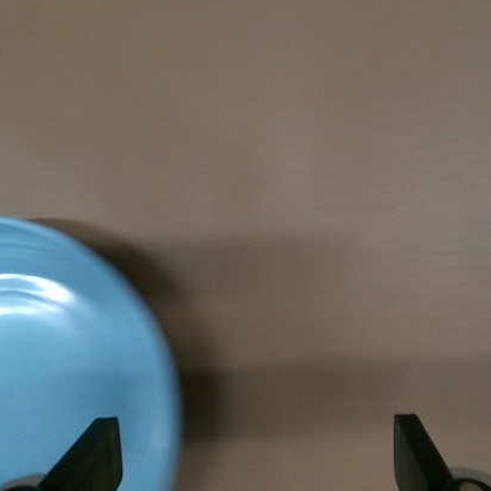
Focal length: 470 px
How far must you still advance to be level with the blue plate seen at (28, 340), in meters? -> 0.084 metres.
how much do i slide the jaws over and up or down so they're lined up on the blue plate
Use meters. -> Left: 0.127 metres / up: 0.004 metres.
